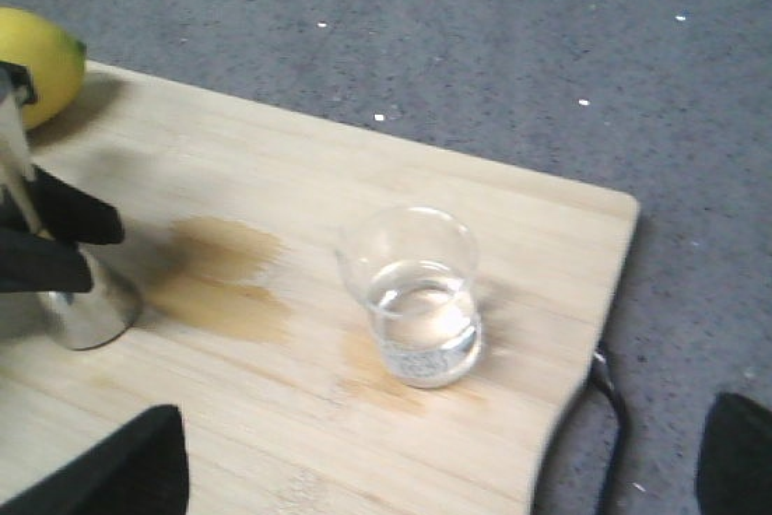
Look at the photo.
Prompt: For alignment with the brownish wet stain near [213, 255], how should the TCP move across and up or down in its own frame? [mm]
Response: left 113 millimetres, then down 42 millimetres

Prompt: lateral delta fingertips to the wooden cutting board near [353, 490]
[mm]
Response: left 36 millimetres

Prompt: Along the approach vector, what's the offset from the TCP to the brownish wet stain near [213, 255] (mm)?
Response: 213 millimetres

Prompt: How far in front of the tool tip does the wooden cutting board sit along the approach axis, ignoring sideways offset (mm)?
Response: 112 millimetres

